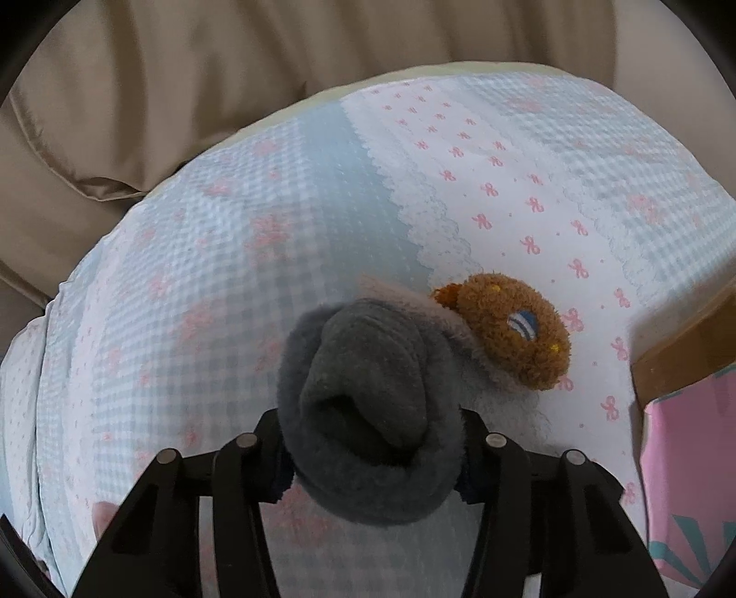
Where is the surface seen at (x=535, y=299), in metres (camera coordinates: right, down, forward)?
(0.076, -0.007, 0.115)

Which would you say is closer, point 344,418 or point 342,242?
point 344,418

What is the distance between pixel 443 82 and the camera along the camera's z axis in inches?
12.48

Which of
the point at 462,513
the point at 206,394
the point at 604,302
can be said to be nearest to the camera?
the point at 462,513

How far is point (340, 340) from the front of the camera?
0.278 ft

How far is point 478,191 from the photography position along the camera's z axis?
0.195m

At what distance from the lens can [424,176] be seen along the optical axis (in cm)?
21.4

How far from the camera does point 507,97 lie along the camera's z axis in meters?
0.266

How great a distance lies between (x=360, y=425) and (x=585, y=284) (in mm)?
162

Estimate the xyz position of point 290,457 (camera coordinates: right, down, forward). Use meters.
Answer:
(-0.025, 0.045, 0.079)

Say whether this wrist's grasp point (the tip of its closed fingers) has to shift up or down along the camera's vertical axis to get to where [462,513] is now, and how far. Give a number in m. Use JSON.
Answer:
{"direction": "down", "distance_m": 0.061}

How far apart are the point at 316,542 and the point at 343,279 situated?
16.4cm

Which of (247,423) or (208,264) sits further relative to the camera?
(208,264)

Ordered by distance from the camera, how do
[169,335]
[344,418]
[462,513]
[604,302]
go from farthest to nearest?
[169,335] > [604,302] > [462,513] > [344,418]

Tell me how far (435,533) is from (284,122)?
1.664 ft

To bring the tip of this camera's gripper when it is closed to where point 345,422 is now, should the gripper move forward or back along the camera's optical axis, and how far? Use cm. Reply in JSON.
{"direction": "back", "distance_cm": 5.4}

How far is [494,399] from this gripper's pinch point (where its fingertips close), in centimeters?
6.2

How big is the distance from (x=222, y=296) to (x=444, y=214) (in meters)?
0.184

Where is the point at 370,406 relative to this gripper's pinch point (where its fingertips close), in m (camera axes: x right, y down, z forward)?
(-0.001, -0.012, -0.056)

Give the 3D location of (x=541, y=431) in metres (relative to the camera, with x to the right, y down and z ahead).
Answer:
(0.086, 0.060, 0.116)

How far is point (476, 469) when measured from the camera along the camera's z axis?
0.225 ft

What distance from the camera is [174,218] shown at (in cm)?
30.8

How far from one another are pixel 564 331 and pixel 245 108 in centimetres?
61.6

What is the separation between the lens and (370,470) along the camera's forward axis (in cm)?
6.9

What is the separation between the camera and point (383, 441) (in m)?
0.074

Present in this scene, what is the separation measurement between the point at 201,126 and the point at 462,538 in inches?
26.54

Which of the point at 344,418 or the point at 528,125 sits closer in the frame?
the point at 344,418
